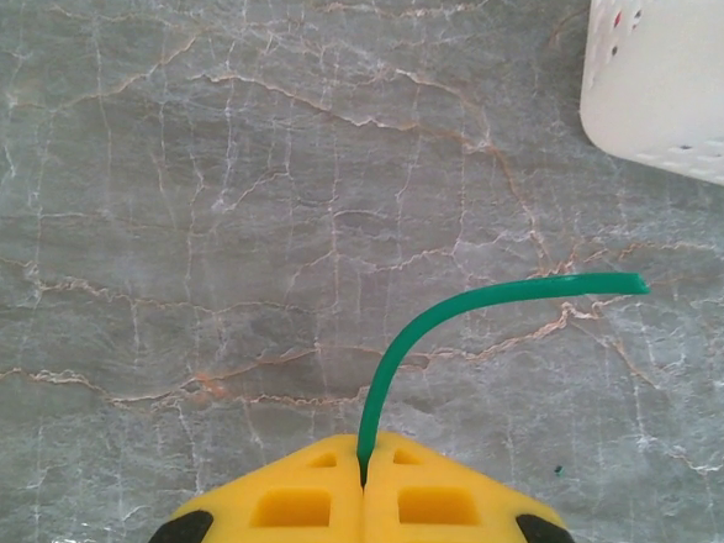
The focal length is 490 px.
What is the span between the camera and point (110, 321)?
0.144 meters

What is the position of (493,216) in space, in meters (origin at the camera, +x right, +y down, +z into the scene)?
(0.046, -0.019, 0.172)

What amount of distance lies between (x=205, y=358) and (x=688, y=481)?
0.568 feet

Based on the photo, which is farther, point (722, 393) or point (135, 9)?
point (722, 393)

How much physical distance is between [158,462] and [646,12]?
0.590ft

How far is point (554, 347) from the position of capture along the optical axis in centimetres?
16.9

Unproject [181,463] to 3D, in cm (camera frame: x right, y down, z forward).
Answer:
(-5.3, 5.7, 14.2)

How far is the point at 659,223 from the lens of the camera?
0.604ft

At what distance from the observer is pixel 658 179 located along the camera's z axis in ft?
0.613

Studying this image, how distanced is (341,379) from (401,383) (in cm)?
2.0

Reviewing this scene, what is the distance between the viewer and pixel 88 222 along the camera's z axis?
14.6 centimetres

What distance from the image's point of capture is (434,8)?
0.179m

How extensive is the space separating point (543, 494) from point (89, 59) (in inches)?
8.07

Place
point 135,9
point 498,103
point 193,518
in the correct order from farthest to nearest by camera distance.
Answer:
point 498,103, point 135,9, point 193,518

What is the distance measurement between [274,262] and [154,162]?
4.9 cm

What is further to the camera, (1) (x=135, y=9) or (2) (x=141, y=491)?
(1) (x=135, y=9)

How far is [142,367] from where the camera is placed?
0.143m

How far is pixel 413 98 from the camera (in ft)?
0.566

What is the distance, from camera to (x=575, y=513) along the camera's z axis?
0.530 feet

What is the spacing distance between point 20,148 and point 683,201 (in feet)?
0.762

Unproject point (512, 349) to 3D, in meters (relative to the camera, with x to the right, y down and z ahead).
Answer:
(0.051, 0.027, 0.166)

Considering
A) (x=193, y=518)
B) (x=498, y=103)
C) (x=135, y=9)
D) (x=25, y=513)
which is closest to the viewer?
(x=193, y=518)

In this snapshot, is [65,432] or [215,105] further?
[215,105]
